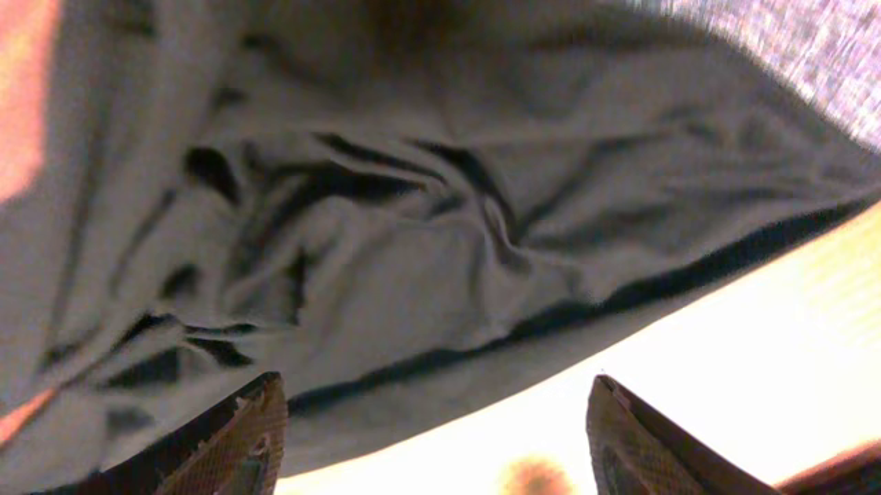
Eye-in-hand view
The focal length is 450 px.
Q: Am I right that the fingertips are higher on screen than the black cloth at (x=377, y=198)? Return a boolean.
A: False
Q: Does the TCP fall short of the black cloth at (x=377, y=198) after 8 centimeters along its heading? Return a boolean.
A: True
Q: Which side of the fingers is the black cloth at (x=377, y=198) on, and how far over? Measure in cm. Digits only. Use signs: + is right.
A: -2.7
